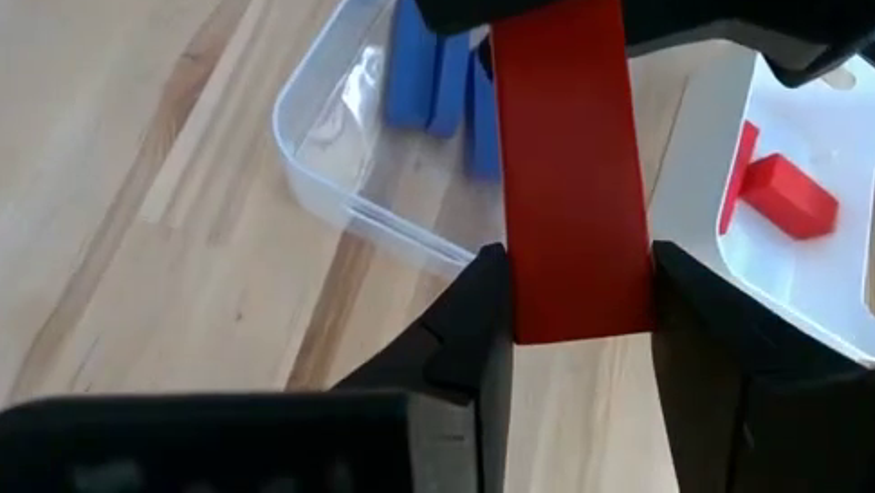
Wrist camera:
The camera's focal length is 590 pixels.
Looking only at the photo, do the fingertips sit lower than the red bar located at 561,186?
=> yes
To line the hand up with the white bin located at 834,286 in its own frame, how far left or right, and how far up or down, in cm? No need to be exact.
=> right by 19 centimetres; down by 15 centimetres
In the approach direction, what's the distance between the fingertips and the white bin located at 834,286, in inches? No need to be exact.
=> roughly 9 inches
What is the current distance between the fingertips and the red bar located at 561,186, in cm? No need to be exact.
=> roughly 2 centimetres
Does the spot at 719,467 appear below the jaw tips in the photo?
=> yes
